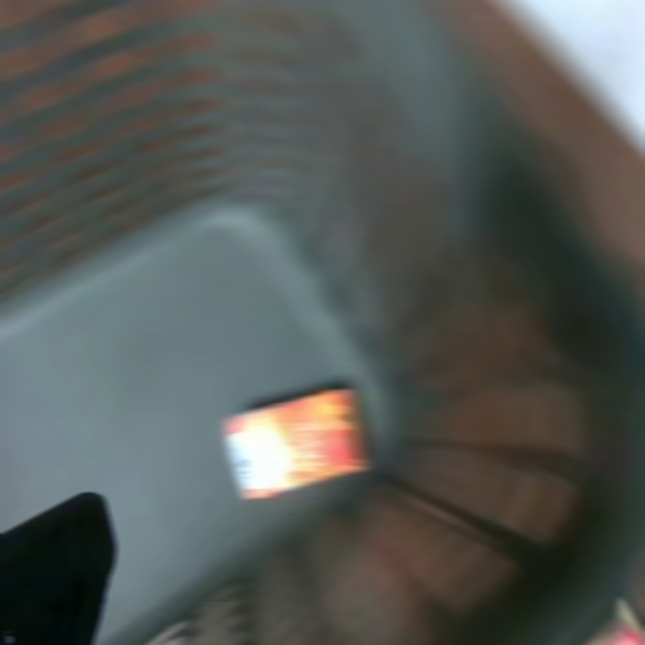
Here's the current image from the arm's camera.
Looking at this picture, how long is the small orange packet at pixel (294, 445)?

88mm

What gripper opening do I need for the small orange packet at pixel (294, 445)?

58mm

